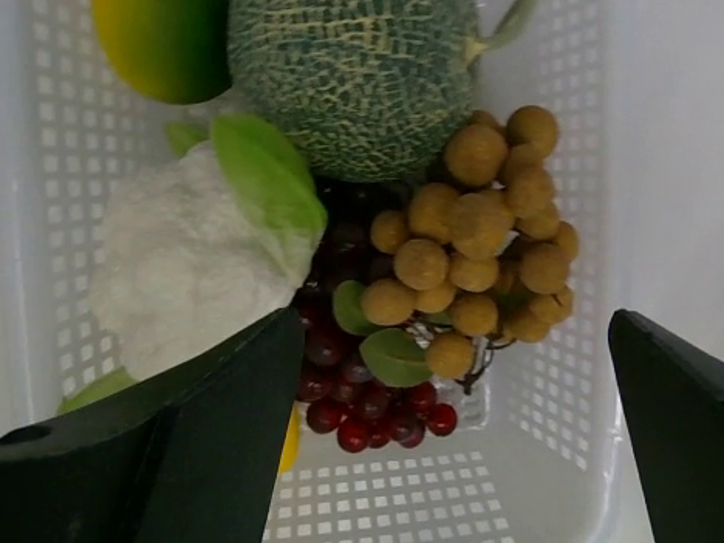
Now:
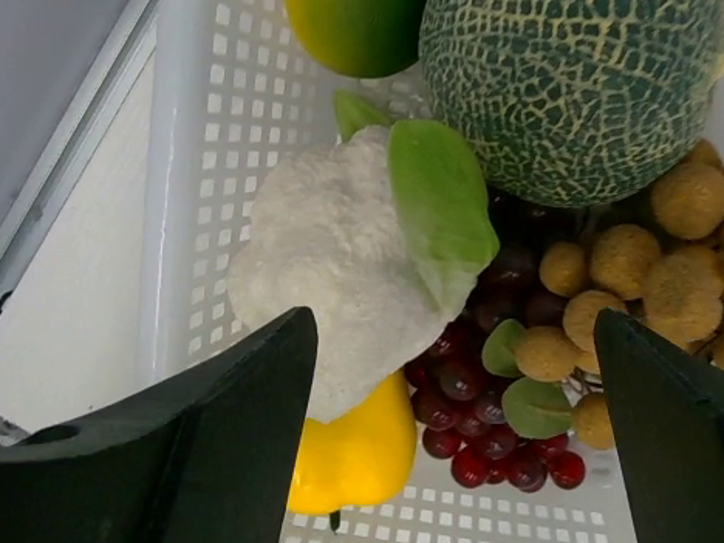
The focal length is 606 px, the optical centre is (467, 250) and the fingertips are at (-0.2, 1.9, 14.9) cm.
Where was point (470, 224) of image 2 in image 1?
[295, 194]
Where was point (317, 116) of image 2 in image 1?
[151, 146]
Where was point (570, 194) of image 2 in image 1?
[378, 164]
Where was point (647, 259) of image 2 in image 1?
[448, 204]
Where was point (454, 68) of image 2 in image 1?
[259, 75]
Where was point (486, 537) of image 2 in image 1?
[382, 502]
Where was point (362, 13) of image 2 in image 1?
[174, 45]
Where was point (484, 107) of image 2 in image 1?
[291, 102]
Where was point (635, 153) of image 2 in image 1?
[417, 120]
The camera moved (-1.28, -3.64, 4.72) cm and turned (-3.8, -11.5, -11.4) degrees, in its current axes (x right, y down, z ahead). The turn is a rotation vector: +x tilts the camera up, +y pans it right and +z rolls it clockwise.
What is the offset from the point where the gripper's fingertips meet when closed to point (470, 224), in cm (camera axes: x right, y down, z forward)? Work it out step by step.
Same point in image 1: (295, 194)
Lens distortion: small
With the camera's turn undone = (295, 194) rotated by (3.8, 11.5, 11.4) degrees = (437, 136)
Shift in y = 136 - 224 = -88 px
Pixels from centre = 136 - 250 = -114 px
Depth = (focal length × move down - pixels from centre × move ahead) / shift = (606 × (-3.64) - (-114) × 4.72) / (-88) = (-2205.84 - (-538.08)) / (-88) = -1667.76 / (-88) = 19.0 cm
Right of the camera = (x - centre x) × depth / focal length = (470 - 467) × 19.0 / 606 = 0.1 cm
Down from the camera = (y - centre y) × depth / focal length = (224 - 250) × 19.0 / 606 = -0.8 cm
Offset = (right, down, depth) - fingertips = (0.1, -0.8, 19.0) - (-0.2, 1.9, 14.9) = (0.3, -2.7, 4.1) cm
Between the fingers? no
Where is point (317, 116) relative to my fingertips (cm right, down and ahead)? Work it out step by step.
Same point in image 1: (151, 146)
Lens distortion: small
With the camera's turn undone = (151, 146) rotated by (3.8, 11.5, 11.4) degrees = (317, 68)
Shift in y = 68 - 116 = -48 px
Pixels from centre = 68 - 250 = -182 px
Depth = (focal length × move down - pixels from centre × move ahead) / shift = (606 × (-3.64) - (-182) × 4.72) / (-48) = (-2205.84 - (-859.04)) / (-48) = -1346.8 / (-48) = 28.1 cm
Right of the camera = (x - centre x) × depth / focal length = (317 - 467) × 28.1 / 606 = -7.0 cm
Down from the camera = (y - centre y) × depth / focal length = (116 - 250) × 28.1 / 606 = -6.2 cm
Offset = (right, down, depth) - fingertips = (-7.0, -6.2, 28.1) - (-0.2, 1.9, 14.9) = (-6.8, -8.1, 13.2) cm
Between the fingers? no
